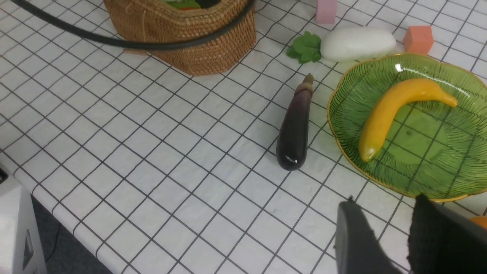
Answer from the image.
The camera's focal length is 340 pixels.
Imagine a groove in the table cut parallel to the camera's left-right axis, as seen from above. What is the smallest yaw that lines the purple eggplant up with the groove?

80°

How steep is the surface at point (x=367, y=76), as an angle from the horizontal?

50°

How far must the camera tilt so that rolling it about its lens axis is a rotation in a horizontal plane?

33°

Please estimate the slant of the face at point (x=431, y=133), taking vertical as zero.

89°

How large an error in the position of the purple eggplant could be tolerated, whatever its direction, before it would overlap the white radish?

6.4 centimetres

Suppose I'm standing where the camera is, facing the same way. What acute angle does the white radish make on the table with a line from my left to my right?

1°

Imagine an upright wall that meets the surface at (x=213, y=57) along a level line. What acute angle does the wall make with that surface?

5°

